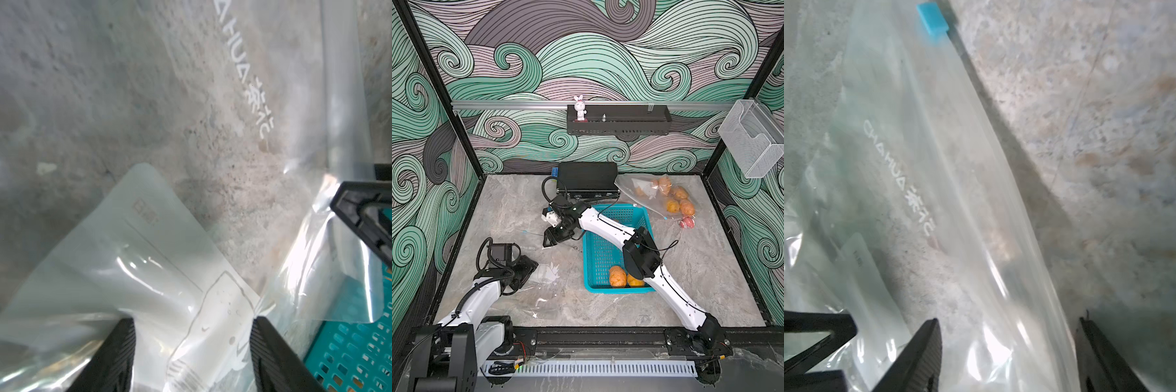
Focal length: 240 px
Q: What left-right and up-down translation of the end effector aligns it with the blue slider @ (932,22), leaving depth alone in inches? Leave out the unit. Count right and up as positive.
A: -1.3, 4.2
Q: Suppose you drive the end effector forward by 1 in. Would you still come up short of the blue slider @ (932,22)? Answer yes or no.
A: yes
